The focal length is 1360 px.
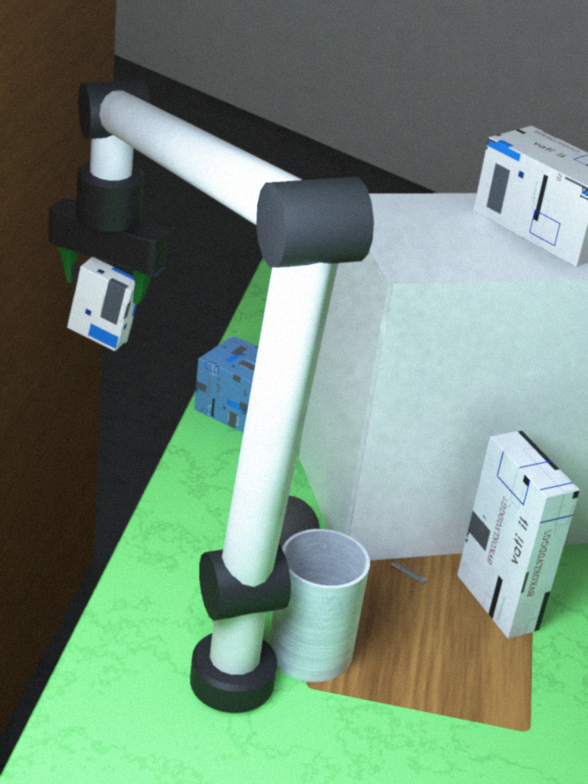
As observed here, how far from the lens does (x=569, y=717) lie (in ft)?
4.077

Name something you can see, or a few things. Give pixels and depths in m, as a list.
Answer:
- mug (320, 611): 1.194 m

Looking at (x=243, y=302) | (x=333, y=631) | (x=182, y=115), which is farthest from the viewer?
(x=182, y=115)

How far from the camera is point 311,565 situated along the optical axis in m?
1.264

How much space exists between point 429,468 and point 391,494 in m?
0.046

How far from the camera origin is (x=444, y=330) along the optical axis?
1249mm

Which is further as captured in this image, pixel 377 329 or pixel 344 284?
pixel 344 284

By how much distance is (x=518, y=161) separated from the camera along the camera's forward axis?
1.288m

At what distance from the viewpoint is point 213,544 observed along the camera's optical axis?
1.387 meters

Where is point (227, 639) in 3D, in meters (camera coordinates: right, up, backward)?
(-0.057, -0.214, -1.171)

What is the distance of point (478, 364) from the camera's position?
1282mm

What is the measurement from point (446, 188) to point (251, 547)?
3194 mm

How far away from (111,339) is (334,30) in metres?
2.880

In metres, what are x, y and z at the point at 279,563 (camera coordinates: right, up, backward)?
(-0.013, -0.144, -1.145)

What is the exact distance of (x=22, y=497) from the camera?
207.2cm

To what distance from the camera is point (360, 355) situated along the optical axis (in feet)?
4.244

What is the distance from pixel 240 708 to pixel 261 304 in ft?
2.385

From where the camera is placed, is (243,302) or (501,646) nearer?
(501,646)
